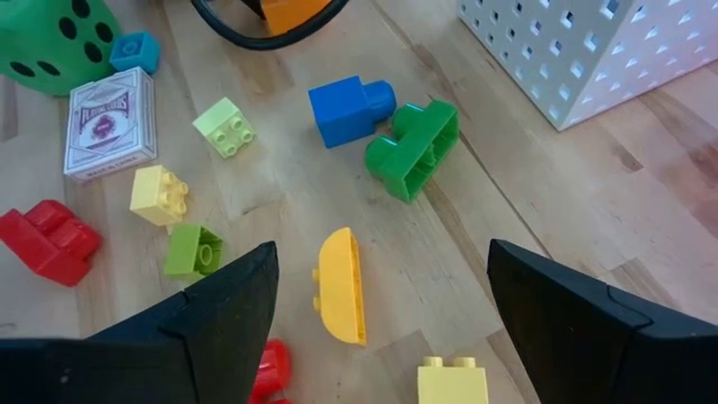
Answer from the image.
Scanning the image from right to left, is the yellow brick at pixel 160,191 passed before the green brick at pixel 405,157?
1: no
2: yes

1

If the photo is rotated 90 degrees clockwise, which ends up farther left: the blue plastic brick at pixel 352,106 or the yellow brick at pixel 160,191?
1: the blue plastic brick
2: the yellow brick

2

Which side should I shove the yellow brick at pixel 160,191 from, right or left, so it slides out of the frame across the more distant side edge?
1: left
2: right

1

